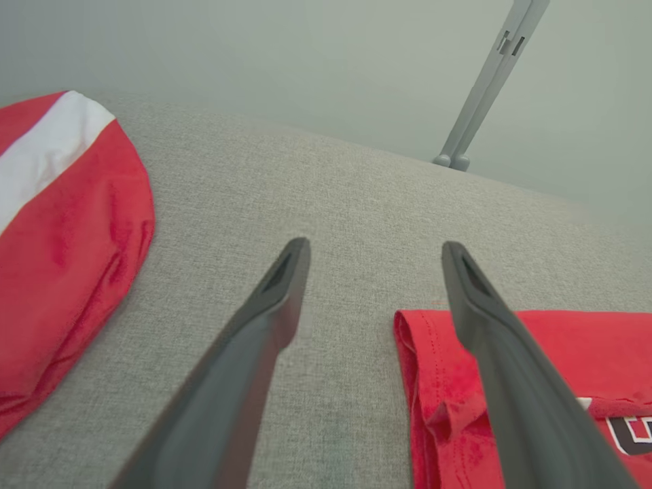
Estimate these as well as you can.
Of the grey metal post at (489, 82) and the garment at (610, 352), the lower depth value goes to the garment.
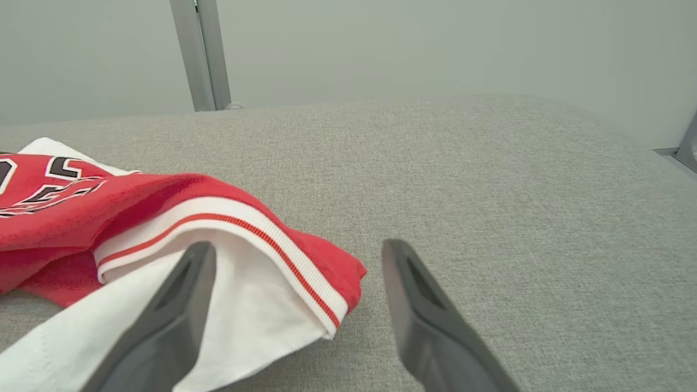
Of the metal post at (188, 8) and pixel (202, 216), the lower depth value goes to pixel (202, 216).
